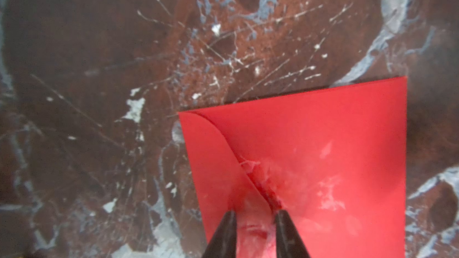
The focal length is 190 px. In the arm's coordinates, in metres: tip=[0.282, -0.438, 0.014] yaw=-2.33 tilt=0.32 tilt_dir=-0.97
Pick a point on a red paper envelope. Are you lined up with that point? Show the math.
Red paper envelope: pixel (307, 153)
Going straight down, the gripper lands at: (256, 217)
Offset right in the image ≈ 0.026 m
Offset up in the image ≈ 0.032 m
Image right, in the arm's axes = (cos(yaw), sin(yaw)) = (cos(-2.33), sin(-2.33)) = (-0.688, -0.725)
Image up, in the arm's axes = (-sin(yaw), cos(yaw)) = (0.725, -0.688)
Move = offset right × image right + offset up × image up = 0.026 × (-0.688, -0.725) + 0.032 × (0.725, -0.688) = (0.005, -0.041) m
Goal = tip + move = (0.282, -0.438) + (0.005, -0.041) = (0.287, -0.479) m
Length of the move = √(0.005² + (-0.041)²) = 0.041 m
Lined up (within 0.02 m)? 0.041 ≥ 0.02, so no
